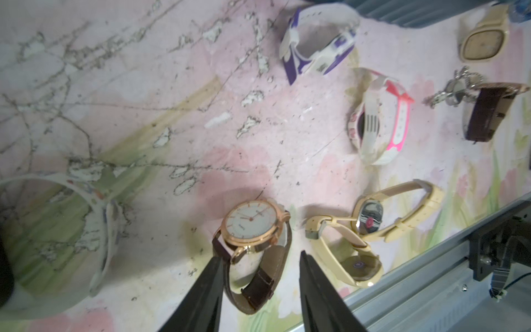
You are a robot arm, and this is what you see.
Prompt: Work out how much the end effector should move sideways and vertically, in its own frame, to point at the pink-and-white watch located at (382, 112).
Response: To center the pink-and-white watch located at (382, 112) on the tool axis, the gripper moves 9.5 cm to the right and 5.5 cm up.

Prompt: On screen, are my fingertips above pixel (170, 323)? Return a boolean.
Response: True.

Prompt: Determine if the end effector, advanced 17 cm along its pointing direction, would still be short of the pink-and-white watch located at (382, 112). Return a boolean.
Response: False

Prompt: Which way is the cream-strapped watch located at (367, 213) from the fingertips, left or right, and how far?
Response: For the cream-strapped watch located at (367, 213): 10.3 cm to the right.

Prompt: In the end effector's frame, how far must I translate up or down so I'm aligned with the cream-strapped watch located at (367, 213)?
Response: In the end effector's frame, the vertical correction needed to align with the cream-strapped watch located at (367, 213) is 3.5 cm down.

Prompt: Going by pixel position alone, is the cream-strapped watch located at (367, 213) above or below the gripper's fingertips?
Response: In the image, the cream-strapped watch located at (367, 213) is above the gripper's fingertips.

